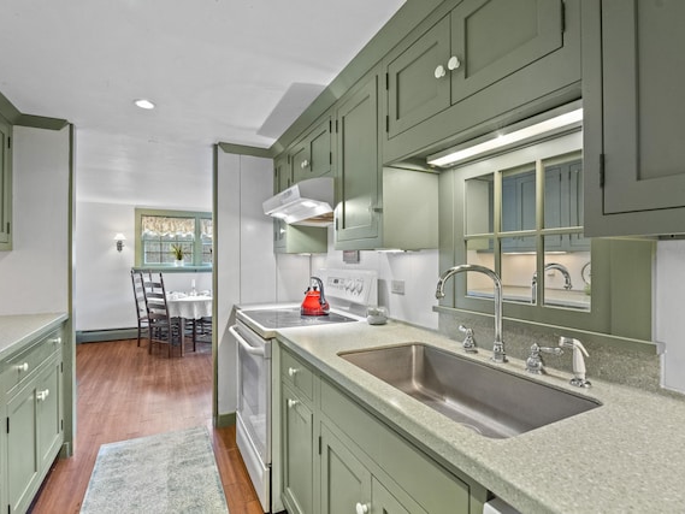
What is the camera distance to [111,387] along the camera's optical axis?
378cm

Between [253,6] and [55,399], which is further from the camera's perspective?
[55,399]

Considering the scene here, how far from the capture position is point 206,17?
4.71 feet

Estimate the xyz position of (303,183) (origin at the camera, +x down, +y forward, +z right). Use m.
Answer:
(-0.40, 2.04, -0.21)

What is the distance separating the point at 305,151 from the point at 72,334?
6.49ft

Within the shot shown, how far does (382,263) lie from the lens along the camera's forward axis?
2.21 metres

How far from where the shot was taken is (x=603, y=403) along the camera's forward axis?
94cm

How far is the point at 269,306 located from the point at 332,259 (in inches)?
24.0

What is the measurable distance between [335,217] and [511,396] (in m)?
1.24

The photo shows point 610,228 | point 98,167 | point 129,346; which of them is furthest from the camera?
point 129,346

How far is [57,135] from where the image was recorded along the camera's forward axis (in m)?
2.46

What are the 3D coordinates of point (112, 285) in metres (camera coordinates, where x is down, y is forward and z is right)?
(0.47, 6.12, -3.76)

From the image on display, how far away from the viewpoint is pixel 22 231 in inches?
94.5

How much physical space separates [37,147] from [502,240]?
2.84 meters

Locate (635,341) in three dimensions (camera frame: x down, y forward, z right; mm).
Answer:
(226, 1017, 785)

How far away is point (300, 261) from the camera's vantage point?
3.27 metres

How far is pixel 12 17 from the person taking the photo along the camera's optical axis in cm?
142

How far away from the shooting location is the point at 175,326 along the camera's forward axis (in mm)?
5313

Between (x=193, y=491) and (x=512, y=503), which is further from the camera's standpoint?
(x=193, y=491)

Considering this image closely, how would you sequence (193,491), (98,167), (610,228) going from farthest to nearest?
(98,167) > (193,491) > (610,228)

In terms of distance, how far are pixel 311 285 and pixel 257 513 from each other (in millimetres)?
1630

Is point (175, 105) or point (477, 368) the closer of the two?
point (477, 368)

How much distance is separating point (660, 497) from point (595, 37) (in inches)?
35.4
